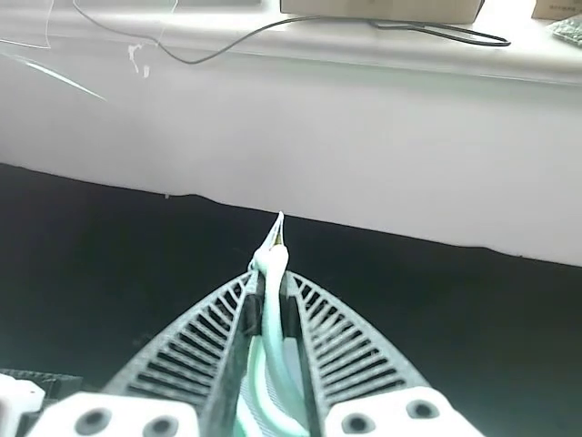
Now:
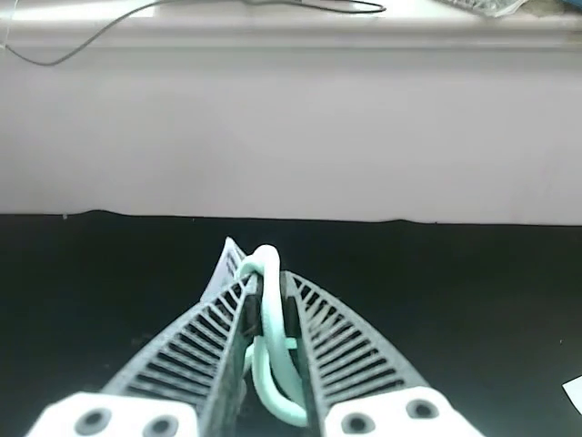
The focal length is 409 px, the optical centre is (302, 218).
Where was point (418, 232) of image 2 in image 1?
[501, 263]
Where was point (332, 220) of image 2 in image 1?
[413, 238]
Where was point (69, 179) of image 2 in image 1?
[181, 165]
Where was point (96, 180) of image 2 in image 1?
[204, 169]
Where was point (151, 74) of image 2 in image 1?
[274, 81]
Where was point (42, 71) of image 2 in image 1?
[182, 68]
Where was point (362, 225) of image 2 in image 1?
[443, 247]
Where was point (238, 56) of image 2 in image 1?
[357, 73]
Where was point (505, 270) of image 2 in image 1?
out of view
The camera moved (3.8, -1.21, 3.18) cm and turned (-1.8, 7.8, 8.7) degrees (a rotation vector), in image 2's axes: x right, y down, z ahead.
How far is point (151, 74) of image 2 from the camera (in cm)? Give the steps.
Match in image 1: (274, 81)
Lens distortion: small
Without the rotation = (274, 81) rotated by (1.8, -7.8, -8.7) degrees = (194, 74)
Shift in x = 194 - 151 = 43 px
Pixels from centre = 194 - 302 = -108 px
Depth = (focal length × move right - pixels from centre × move ahead) / shift = (409 × 3.8 - (-108) × 3.18) / 43 = (1554.2 - (-343.44)) / 43 = 1897.64 / 43 = 44.1 cm
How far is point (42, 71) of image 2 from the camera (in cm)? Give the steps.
Match in image 1: (182, 68)
Lens distortion: small
Without the rotation = (182, 68) rotated by (1.8, -7.8, -8.7) degrees = (93, 70)
Shift in x = 93 - 42 = 51 px
Pixels from centre = 93 - 302 = -209 px
Depth = (focal length × move right - pixels from centre × move ahead) / shift = (409 × 3.8 - (-209) × 3.18) / 51 = (1554.2 - (-664.62)) / 51 = 2218.82 / 51 = 43.5 cm
